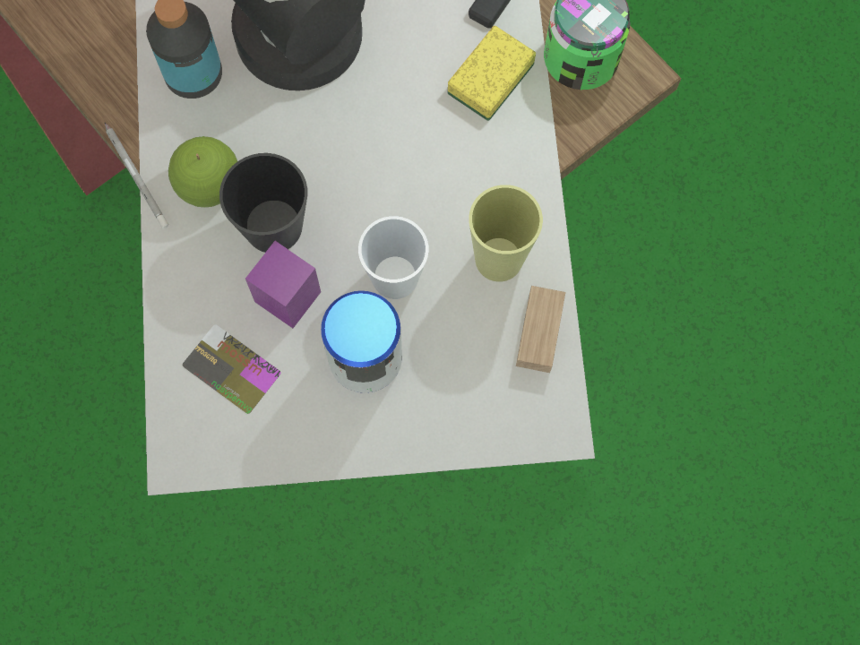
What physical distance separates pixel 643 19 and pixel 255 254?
4.496 ft

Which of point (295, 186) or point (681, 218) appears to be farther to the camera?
point (681, 218)

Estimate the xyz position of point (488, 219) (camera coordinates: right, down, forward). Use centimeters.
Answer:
(5.8, -10.2, 130.5)

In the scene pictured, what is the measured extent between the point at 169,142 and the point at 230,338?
22.6 centimetres

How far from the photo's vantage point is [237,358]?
4.322 feet

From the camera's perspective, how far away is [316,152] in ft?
4.53

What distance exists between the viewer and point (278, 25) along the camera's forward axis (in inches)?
50.59

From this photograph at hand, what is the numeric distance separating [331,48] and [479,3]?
6.87 inches

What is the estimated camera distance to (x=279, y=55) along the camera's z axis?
137.5cm

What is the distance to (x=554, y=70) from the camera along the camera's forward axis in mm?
1386

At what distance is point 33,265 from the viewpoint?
2.34m

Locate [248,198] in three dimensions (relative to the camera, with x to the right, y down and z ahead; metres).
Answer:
(-0.185, -0.126, 1.338)

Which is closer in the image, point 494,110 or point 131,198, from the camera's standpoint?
point 494,110

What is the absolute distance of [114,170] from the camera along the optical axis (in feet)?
7.78

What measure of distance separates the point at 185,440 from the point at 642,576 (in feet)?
3.67

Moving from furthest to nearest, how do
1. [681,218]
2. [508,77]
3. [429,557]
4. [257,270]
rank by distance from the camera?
1. [681,218]
2. [429,557]
3. [508,77]
4. [257,270]

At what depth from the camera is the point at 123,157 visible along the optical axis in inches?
53.98
